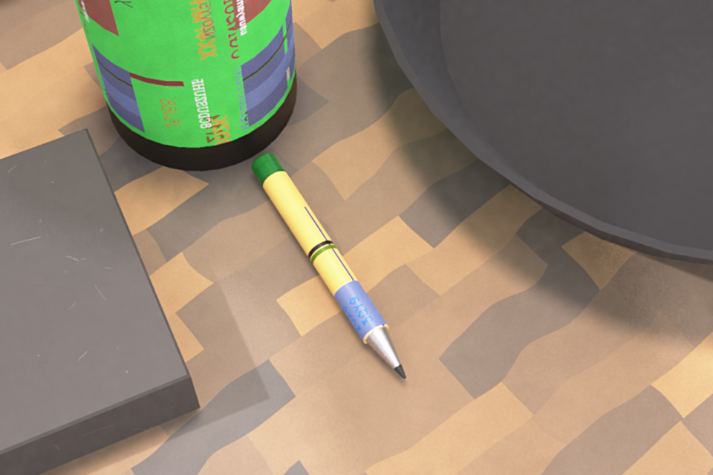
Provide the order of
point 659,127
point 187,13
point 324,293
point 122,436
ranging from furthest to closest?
point 659,127, point 324,293, point 122,436, point 187,13

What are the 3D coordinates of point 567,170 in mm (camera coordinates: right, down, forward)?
(70, -23, 418)

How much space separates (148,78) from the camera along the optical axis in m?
0.378

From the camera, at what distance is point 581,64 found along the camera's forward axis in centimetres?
43.9

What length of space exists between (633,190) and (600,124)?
0.091 feet

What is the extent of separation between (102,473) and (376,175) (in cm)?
13.3

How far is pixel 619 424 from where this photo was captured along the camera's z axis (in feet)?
1.243

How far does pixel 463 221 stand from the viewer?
413 millimetres

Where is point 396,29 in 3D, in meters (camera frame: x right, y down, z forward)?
(0.013, -0.067, 0.400)

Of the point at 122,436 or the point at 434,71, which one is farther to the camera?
the point at 434,71

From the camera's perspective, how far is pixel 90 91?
43.8 centimetres

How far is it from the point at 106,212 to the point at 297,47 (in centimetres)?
10.4

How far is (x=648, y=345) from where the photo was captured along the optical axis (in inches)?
15.41

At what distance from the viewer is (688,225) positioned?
408 millimetres

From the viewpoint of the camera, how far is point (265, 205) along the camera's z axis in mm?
416

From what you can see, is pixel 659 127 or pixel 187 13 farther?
pixel 659 127

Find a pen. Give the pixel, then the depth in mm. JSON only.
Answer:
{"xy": [326, 258], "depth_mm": 396}

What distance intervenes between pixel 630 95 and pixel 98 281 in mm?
193
